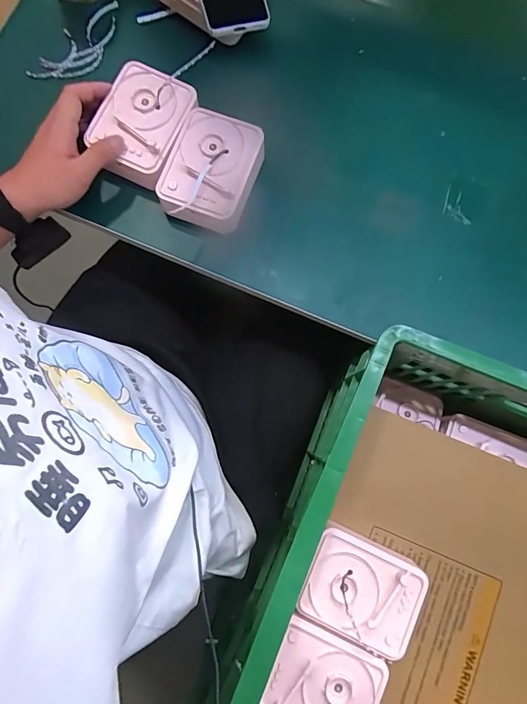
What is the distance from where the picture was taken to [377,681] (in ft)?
1.389

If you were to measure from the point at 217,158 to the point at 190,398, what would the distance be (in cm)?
30.6

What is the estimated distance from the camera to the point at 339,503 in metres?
0.494

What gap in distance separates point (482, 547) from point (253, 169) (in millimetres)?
532

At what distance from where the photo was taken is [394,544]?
486mm

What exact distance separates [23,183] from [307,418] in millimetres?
492

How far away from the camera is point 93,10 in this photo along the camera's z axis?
0.531 meters

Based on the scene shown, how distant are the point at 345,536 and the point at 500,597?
0.206 meters

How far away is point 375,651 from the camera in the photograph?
0.429 meters

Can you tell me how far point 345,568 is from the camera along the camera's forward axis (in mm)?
448

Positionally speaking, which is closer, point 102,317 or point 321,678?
point 321,678

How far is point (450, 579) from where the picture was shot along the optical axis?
47.7cm

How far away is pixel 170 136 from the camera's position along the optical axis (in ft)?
1.547

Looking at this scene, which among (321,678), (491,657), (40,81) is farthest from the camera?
(40,81)

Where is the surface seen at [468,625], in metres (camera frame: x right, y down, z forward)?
(0.236, 0.315, 0.465)

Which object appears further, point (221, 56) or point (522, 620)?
point (221, 56)

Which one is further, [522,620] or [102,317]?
[102,317]

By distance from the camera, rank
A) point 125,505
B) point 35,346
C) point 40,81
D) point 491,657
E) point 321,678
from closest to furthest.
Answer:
point 125,505 < point 35,346 < point 321,678 < point 491,657 < point 40,81

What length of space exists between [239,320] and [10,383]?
0.378 meters

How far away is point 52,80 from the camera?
527 millimetres

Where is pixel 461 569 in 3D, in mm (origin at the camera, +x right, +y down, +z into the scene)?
(236, 258, 479)

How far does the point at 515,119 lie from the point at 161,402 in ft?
1.903

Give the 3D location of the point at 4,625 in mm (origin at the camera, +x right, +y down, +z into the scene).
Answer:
(-125, 131, 193)
